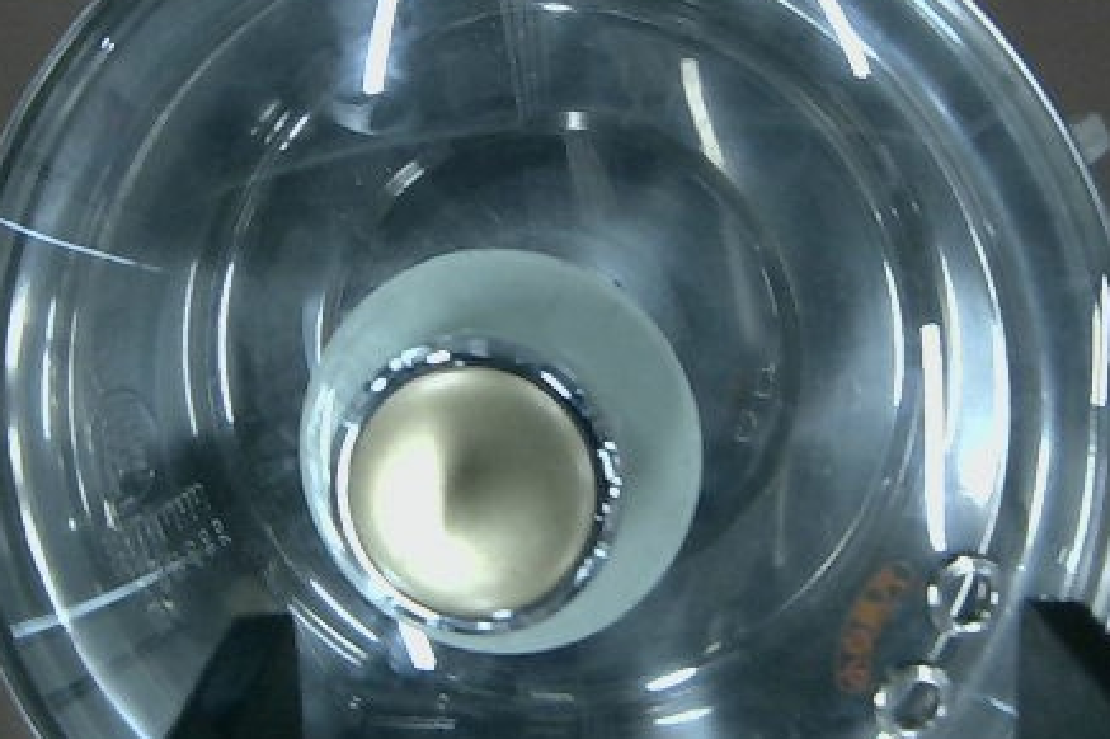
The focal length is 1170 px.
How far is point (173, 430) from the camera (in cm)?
28.0
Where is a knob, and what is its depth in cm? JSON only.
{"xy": [476, 493], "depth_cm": 17.5}
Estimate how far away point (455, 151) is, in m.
0.31
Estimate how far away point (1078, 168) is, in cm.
23.4
